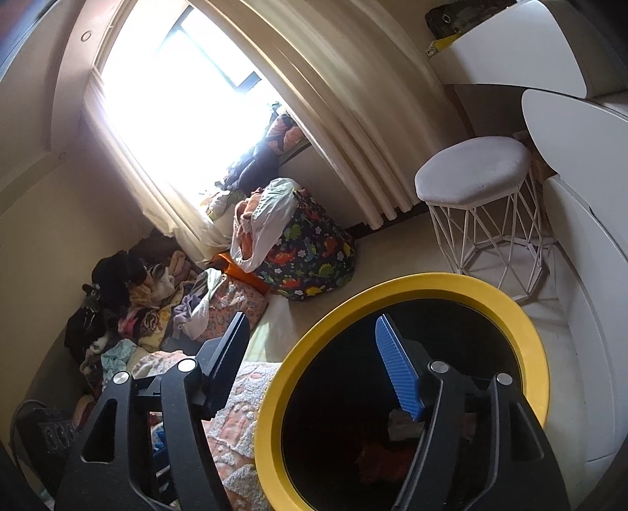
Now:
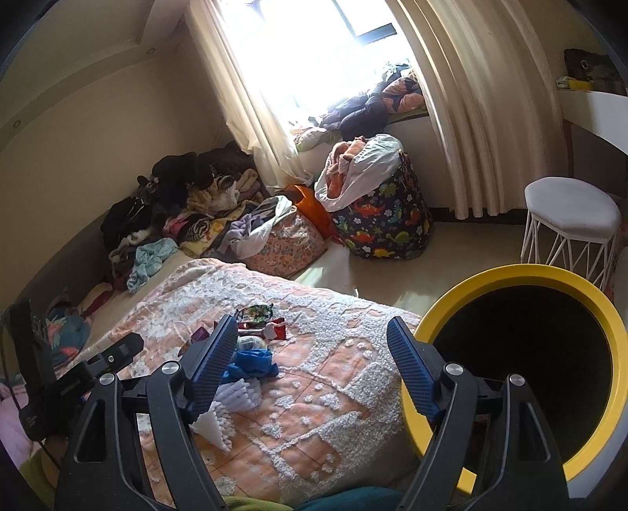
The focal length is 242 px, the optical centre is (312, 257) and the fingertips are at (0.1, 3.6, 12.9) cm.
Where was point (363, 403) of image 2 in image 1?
[251, 457]
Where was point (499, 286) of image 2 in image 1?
[365, 313]
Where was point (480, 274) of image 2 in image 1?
[341, 305]
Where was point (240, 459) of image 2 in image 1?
out of view
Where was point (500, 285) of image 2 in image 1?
[366, 311]
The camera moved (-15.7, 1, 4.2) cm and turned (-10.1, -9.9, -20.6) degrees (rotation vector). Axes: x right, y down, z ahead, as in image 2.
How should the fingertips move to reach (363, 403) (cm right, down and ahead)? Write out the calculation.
Match in image 1: (251, 457)
Lens distortion: too large to triangulate
Depth ≈ 21.4 cm
Right of the camera ≈ 5.3 cm
Down from the camera ≈ 15.2 cm
Offset = (right, down, depth) − fingertips = (5.3, 15.2, 21.4) − (0.1, 3.6, 12.9) = (5.2, 11.6, 8.5) cm
Would closing now pinch that exact spot? no
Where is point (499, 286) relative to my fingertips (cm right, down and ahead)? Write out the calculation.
Match in image 1: (365, 313)
Lens distortion: too large to triangulate
Depth ≈ 22.8 cm
Right of the camera ≈ 22.8 cm
Down from the camera ≈ 3.5 cm
Offset = (right, down, depth) − fingertips = (22.8, 3.5, 22.8) − (0.1, 3.6, 12.9) = (22.7, -0.1, 9.9) cm
Would closing now pinch that exact spot? no
